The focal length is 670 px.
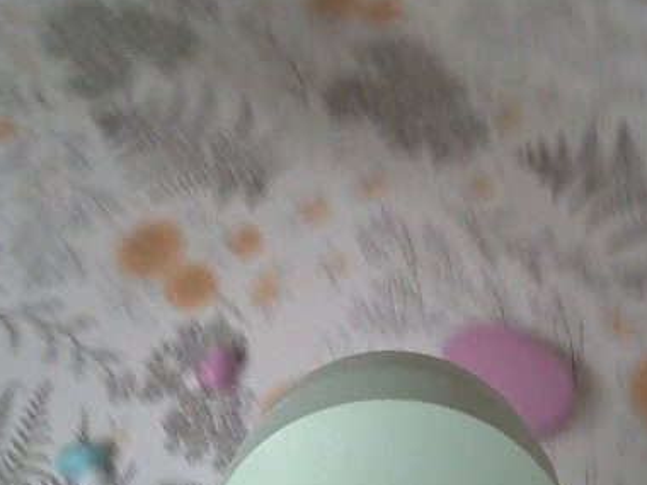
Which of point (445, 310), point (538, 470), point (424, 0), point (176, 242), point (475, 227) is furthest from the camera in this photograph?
point (424, 0)

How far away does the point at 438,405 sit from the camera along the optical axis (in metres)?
0.062

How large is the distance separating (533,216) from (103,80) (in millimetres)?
325

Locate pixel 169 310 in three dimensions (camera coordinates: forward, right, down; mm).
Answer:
(365, -83, 37)

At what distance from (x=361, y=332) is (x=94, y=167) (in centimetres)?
22.2

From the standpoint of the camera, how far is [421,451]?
0.062 m

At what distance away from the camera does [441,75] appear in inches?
17.26

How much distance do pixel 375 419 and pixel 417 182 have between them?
33.1 cm

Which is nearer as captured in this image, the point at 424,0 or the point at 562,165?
the point at 562,165

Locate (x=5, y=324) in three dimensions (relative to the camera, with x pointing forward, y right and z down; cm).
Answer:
(38.1, -17.7, 4.6)

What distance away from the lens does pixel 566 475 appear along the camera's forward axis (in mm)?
271

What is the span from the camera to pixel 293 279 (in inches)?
14.21

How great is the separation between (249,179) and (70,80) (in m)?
0.186

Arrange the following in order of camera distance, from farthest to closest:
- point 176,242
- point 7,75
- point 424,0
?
point 7,75
point 424,0
point 176,242

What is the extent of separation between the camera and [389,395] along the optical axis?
0.209ft

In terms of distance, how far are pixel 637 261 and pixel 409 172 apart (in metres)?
0.136

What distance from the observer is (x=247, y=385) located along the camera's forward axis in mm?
327

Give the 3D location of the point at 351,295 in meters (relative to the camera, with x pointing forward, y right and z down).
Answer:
(0.348, 0.015, 0.028)

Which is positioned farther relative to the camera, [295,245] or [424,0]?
[424,0]

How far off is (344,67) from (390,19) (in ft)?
0.183

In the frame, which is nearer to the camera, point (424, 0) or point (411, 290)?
point (411, 290)

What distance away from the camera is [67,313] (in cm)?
37.7

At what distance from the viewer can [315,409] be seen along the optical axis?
0.213 feet
